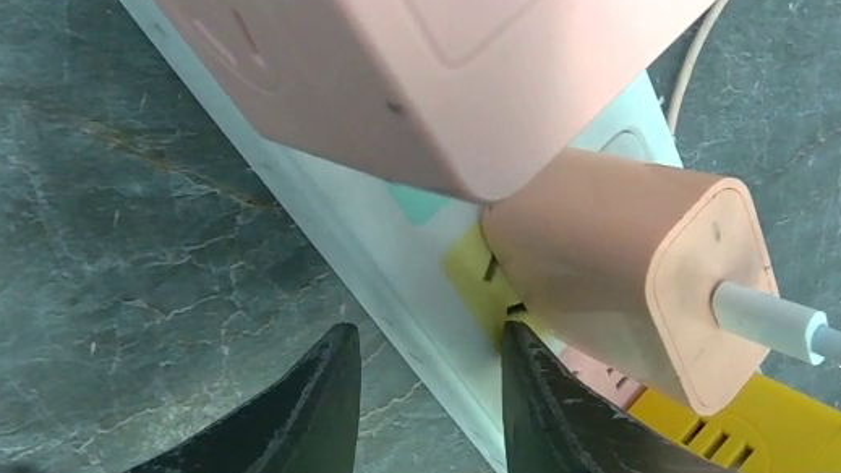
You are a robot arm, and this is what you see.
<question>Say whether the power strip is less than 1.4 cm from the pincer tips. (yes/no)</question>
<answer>No</answer>
